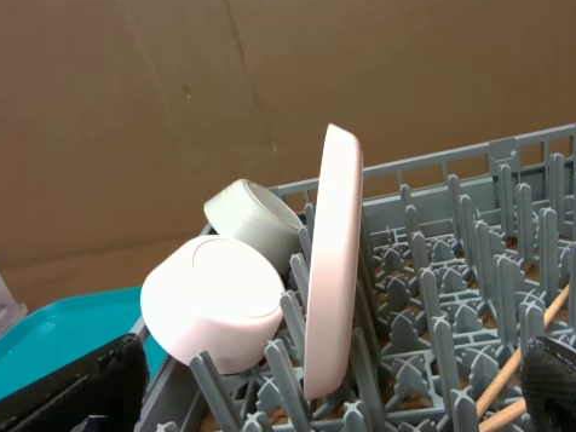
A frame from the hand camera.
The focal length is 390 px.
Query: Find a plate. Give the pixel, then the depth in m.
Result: (337,255), 0.19 meters
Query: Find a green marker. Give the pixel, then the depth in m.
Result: This image doesn't seem to have a green marker in it.
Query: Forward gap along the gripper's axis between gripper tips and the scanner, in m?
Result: The camera can't see the scanner from here.
